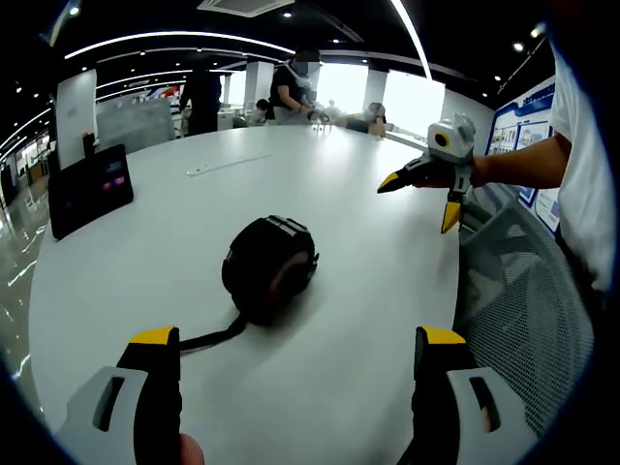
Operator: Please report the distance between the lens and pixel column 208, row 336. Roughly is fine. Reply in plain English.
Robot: The estimated depth of pixel column 208, row 336 from the camera is 15 centimeters.
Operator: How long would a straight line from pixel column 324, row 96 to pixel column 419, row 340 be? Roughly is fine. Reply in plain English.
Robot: A string stretched from pixel column 324, row 96 to pixel column 419, row 340 would measure 647 centimeters.
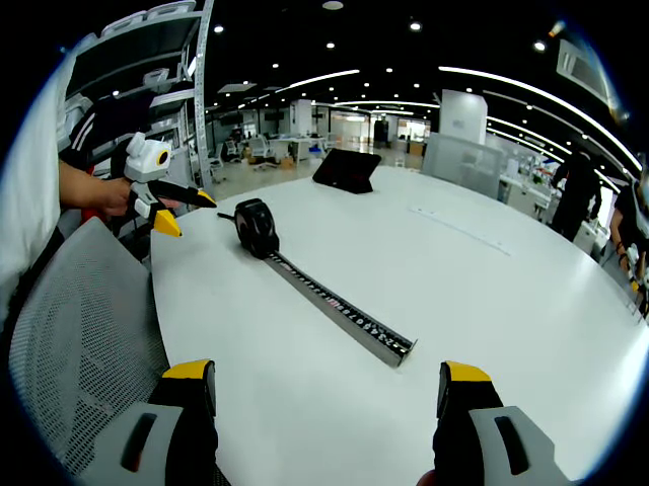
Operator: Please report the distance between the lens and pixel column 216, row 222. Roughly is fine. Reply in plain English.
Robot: The estimated depth of pixel column 216, row 222 from the camera is 46 centimeters.
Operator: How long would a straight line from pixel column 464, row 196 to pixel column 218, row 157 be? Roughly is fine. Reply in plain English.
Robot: A string stretched from pixel column 464, row 196 to pixel column 218, row 157 would measure 532 centimeters.
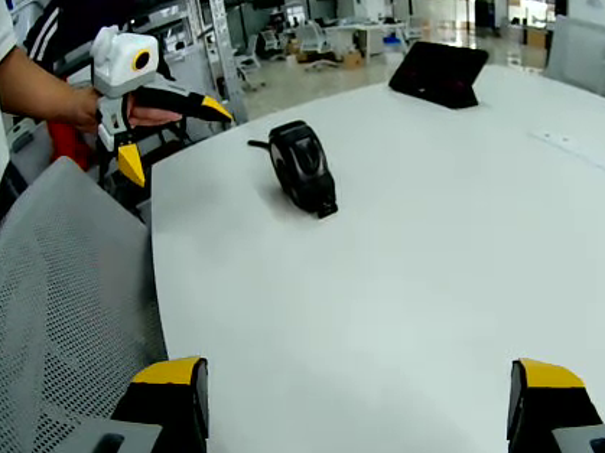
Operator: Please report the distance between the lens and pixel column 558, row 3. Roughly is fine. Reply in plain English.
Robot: The estimated depth of pixel column 558, row 3 from the camera is 276 centimeters.
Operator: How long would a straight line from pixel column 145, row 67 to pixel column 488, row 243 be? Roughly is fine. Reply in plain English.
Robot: A string stretched from pixel column 145, row 67 to pixel column 488, row 243 would measure 42 centimeters.
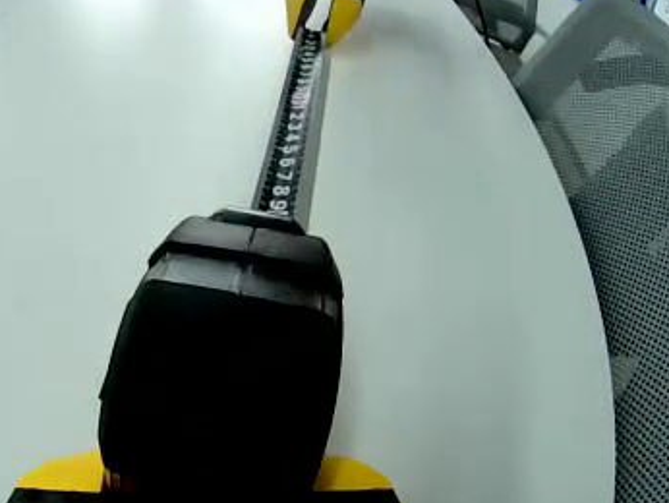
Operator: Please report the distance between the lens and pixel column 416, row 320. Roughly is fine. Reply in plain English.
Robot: The estimated depth of pixel column 416, row 320 from the camera is 18 centimeters.
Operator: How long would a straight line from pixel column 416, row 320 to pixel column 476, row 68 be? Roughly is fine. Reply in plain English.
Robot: A string stretched from pixel column 416, row 320 to pixel column 476, row 68 would measure 29 centimeters.
